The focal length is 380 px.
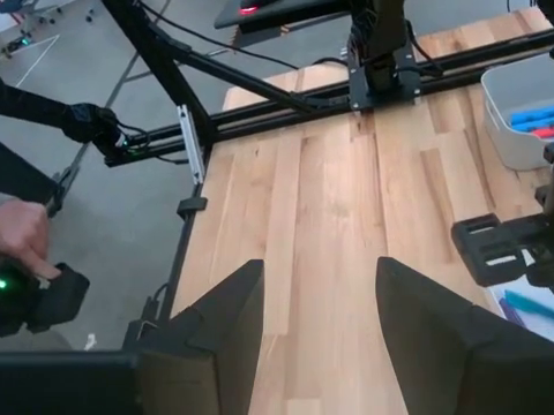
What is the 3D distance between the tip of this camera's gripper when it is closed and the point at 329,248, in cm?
44.5

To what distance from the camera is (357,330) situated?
0.464 meters

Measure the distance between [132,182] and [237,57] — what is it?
175.0 cm

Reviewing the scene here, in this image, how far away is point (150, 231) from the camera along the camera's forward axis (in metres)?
1.970

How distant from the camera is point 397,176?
57.8cm

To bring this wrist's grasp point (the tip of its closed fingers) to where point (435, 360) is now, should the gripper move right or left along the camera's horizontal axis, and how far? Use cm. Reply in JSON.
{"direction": "right", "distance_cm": 1.7}

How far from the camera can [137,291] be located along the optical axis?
69.47 inches

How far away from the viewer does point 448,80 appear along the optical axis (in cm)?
64.4

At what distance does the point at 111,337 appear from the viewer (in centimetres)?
166.8

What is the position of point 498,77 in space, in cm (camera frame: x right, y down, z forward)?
(31.8, -18.7, 52.5)

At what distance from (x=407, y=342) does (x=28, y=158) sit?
3.543m

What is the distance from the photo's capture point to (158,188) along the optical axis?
2.154 meters

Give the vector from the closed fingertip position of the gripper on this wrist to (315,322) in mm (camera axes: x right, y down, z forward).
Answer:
(38, 132, 381)

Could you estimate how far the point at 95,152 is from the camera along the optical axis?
267.7cm

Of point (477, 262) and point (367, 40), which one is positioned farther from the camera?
point (367, 40)

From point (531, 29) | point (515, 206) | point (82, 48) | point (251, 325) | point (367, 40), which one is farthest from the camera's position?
point (82, 48)

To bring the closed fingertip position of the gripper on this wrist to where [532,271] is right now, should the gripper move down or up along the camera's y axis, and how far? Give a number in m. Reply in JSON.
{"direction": "down", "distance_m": 0.026}

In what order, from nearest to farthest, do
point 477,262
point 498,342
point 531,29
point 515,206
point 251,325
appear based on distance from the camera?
point 498,342
point 251,325
point 477,262
point 515,206
point 531,29

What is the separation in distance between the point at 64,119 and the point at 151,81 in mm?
2480

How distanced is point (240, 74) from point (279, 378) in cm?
50.5

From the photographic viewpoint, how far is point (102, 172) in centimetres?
248.4

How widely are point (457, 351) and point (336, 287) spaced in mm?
455

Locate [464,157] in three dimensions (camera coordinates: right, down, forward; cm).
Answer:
(28.3, -7.6, 55.4)

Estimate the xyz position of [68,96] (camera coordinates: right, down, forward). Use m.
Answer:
(-1.896, -1.015, 3.441)

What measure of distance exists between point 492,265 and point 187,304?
0.449m

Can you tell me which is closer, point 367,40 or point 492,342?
point 492,342

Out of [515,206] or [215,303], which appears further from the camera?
[515,206]
